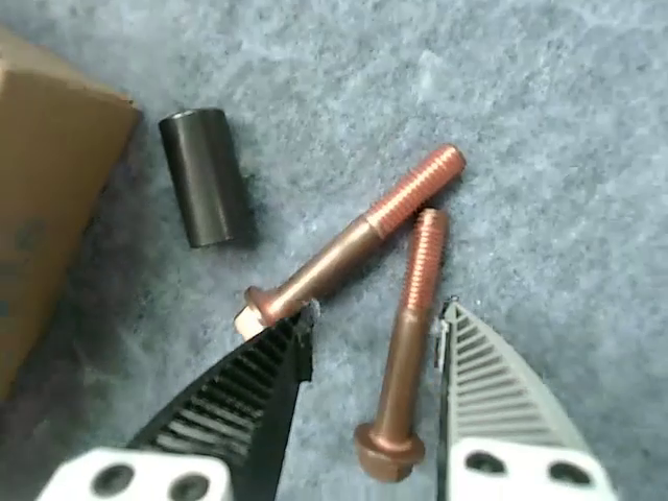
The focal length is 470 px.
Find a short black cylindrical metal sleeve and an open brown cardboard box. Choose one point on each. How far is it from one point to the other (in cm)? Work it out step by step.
Short black cylindrical metal sleeve: at (204, 179), depth ≈ 12.2 cm
Open brown cardboard box: at (43, 189), depth ≈ 11.2 cm
Gap across the image ≈ 3.6 cm
Depth gap = 12.2 − 11.2 = 1.0 cm
Distance = √(gap across the image² + depth gap²) = √(3.6² + 1.0²) = 3.7 cm
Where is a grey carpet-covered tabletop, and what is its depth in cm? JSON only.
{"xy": [542, 125], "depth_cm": 12.6}
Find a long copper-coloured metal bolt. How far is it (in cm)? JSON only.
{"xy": [402, 356], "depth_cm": 13.0}
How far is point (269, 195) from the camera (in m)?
0.136
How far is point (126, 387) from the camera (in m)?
0.148
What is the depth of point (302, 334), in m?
0.117
